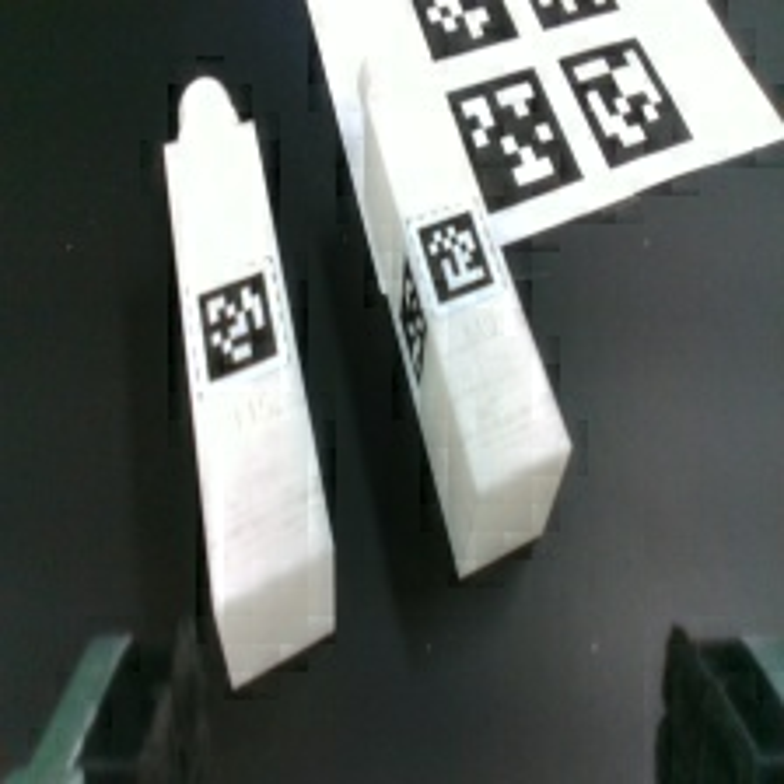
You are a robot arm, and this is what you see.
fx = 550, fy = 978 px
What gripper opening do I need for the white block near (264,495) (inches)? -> 1.2 in.
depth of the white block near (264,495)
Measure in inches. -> 5.8 in.
